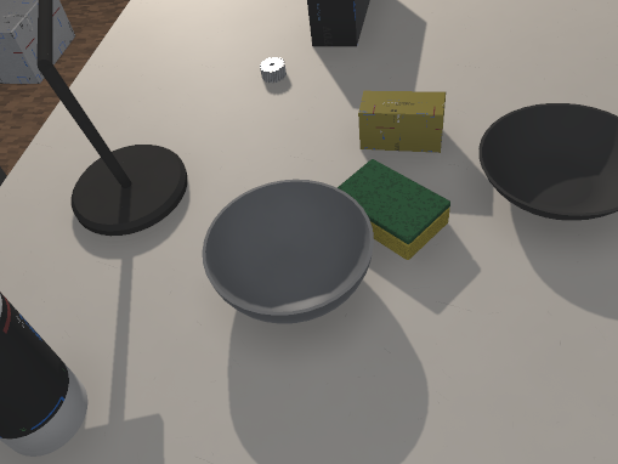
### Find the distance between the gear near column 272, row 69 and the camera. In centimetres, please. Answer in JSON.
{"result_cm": 74.3}

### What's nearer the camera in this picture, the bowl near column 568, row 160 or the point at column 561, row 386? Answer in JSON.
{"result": "point at column 561, row 386"}

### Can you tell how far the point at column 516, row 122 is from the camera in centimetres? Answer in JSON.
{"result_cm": 61.0}

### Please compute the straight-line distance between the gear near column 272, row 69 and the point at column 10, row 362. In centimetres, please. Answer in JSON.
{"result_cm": 49.0}

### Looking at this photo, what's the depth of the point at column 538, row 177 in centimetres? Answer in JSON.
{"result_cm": 59.8}

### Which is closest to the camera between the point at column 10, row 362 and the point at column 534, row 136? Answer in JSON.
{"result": "point at column 10, row 362"}

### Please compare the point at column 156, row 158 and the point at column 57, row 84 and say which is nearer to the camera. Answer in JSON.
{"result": "point at column 57, row 84"}

